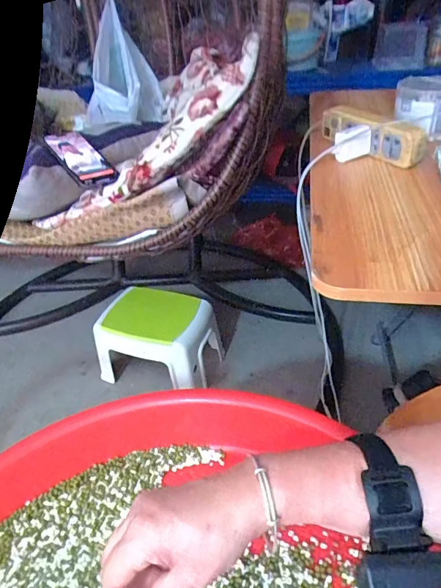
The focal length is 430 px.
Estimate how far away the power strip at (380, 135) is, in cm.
69.0
